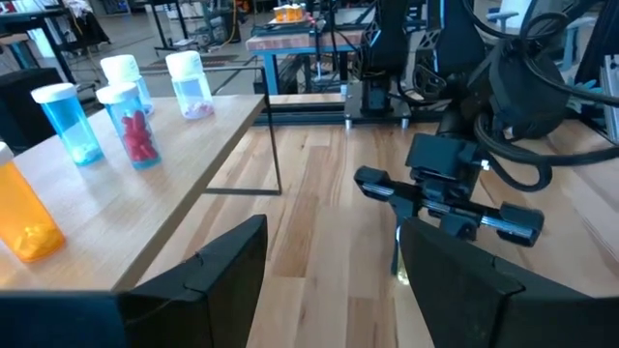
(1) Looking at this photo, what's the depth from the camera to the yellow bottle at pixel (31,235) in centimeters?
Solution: approx. 17.2cm
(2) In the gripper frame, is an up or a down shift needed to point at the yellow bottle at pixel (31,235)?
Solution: down
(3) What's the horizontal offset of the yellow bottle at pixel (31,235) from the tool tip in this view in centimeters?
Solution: left 16.6cm
